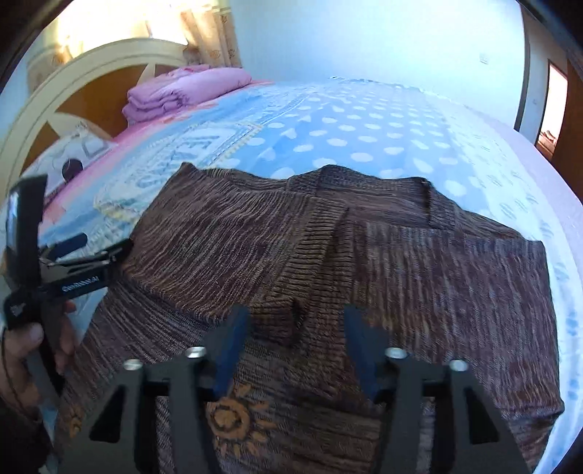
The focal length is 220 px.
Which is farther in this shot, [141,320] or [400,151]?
[400,151]

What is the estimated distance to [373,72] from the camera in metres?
1.374

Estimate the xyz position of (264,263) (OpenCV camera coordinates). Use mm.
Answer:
(-23, 9, 172)

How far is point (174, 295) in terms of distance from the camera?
0.154 metres

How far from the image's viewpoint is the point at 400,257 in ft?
0.514

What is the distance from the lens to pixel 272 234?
19.0 cm

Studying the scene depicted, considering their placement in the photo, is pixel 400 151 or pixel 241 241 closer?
pixel 241 241

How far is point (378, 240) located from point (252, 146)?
254mm

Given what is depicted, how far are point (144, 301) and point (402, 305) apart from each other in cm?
19.8

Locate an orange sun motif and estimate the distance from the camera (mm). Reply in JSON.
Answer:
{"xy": [233, 416], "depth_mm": 101}

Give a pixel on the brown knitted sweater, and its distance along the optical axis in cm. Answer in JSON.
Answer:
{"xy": [364, 263], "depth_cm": 15.7}

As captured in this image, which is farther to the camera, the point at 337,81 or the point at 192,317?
the point at 337,81

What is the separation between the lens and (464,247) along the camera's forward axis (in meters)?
0.151

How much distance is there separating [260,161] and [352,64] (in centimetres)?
193.3

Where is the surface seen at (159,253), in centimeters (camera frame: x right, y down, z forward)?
(-12.3, 0.2, 17.8)

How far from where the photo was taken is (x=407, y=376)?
58 millimetres

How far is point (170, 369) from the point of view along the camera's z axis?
61mm

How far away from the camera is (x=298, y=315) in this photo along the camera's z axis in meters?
0.137

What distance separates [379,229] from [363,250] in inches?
1.13
